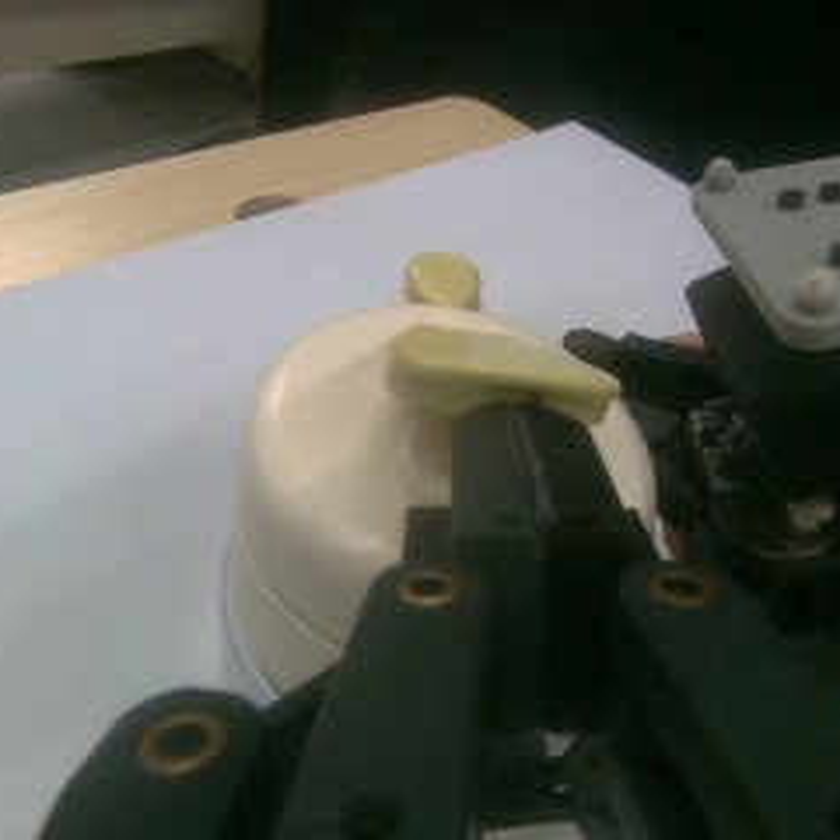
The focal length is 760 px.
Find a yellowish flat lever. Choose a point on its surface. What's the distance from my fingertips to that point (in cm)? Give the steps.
Where the fingertips would meet: at (502, 471), depth ≈ 11.4 cm
Yellowish flat lever: at (491, 372), depth ≈ 9.7 cm
Ahead = object depth − fingertip depth = 9.7 − 11.4 = -1.7 cm
Right of the fingertips ≈ -0.3 cm
Down from the fingertips ≈ -1.4 cm
Straight-line distance = √(ahead² + right² + down²) = √((-1.7)² + (-0.3)² + (-1.4)²) = 2.2 cm
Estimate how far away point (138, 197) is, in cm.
41.0
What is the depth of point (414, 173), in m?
0.446
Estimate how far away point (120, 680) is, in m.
0.208
